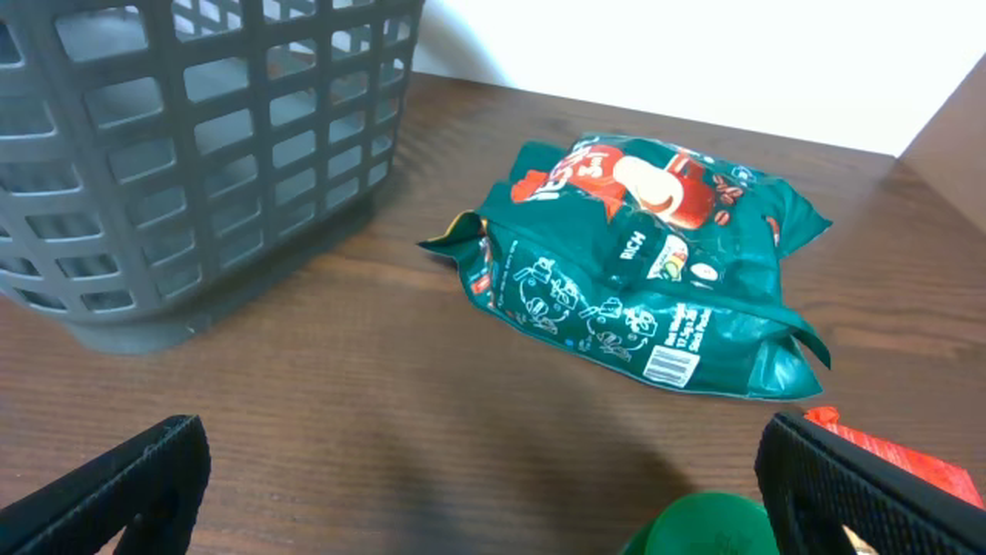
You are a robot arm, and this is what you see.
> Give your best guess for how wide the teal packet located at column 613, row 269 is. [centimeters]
It's about 22.8 cm across.
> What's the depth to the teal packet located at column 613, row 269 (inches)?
Close to 10.9 in.
